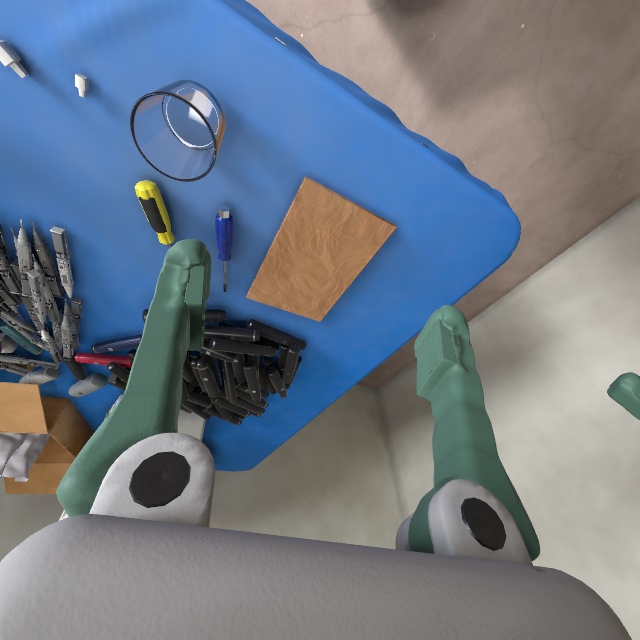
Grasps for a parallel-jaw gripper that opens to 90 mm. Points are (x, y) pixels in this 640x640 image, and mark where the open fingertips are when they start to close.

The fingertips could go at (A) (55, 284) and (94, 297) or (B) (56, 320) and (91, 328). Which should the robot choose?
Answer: B

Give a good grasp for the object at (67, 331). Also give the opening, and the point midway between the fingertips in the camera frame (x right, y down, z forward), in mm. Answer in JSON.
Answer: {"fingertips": [[56, 321], [91, 330]], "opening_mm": 60, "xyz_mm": [-513, 13, 600]}

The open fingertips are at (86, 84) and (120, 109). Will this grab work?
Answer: No

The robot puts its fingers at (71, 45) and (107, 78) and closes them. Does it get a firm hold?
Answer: No

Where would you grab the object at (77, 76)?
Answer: [[64, 73], [100, 99]]

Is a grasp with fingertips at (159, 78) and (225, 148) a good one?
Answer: Yes

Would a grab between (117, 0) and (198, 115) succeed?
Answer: No

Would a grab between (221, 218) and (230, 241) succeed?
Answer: No

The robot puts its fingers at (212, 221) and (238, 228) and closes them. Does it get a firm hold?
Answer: Yes

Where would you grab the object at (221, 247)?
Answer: [[210, 229], [240, 234]]

